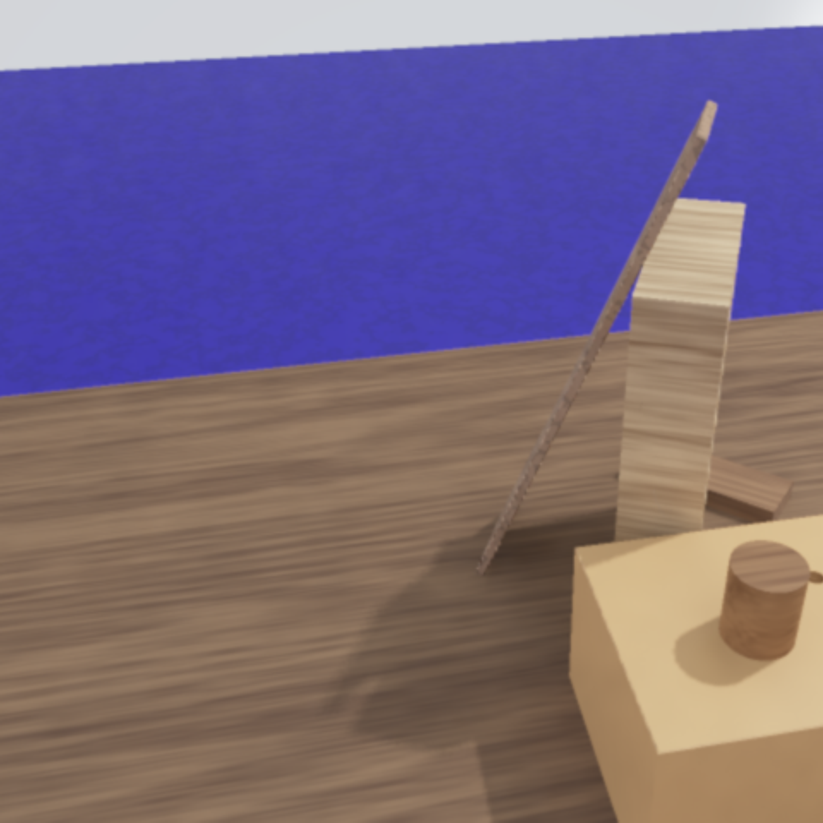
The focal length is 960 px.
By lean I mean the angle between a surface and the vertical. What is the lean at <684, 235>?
90°.
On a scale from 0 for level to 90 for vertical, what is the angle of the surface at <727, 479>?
0°.
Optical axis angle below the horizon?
32°.
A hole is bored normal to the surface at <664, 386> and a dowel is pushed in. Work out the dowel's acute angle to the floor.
0°.
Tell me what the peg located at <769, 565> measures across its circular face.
0.025 m.
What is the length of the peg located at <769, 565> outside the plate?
0.030 m.
